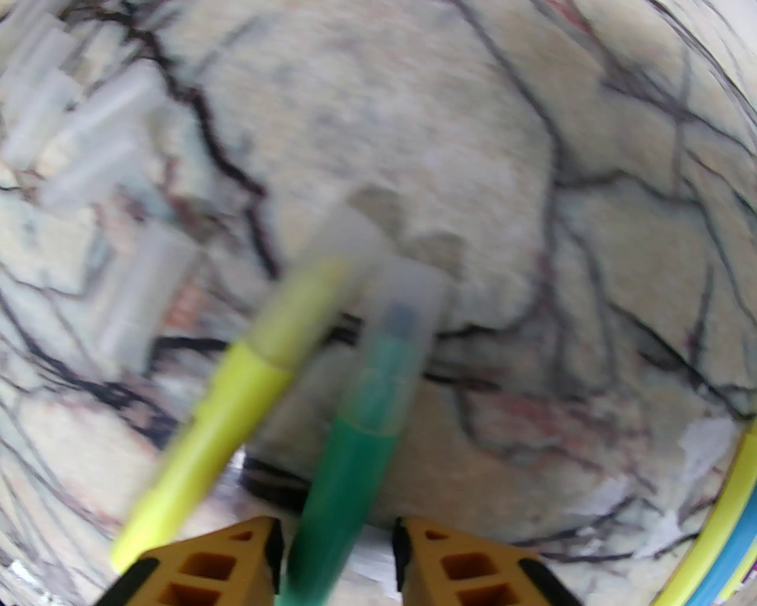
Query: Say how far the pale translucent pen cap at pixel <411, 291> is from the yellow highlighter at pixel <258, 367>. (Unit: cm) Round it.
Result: Around 4 cm, point to point.
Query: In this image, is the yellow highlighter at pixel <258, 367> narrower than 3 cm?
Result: yes
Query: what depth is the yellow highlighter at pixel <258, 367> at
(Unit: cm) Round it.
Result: It's about 8 cm away.
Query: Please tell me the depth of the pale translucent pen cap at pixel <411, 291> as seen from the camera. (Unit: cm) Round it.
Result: 8 cm.
